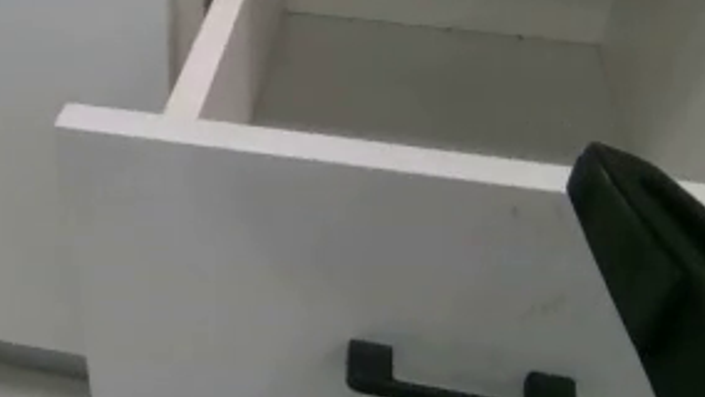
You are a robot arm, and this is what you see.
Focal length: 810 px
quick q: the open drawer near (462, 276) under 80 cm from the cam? yes
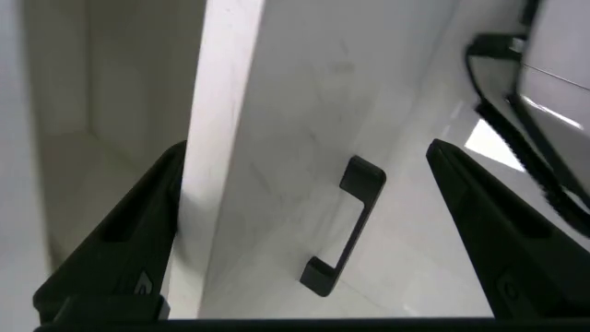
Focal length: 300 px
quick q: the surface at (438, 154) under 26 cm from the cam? yes
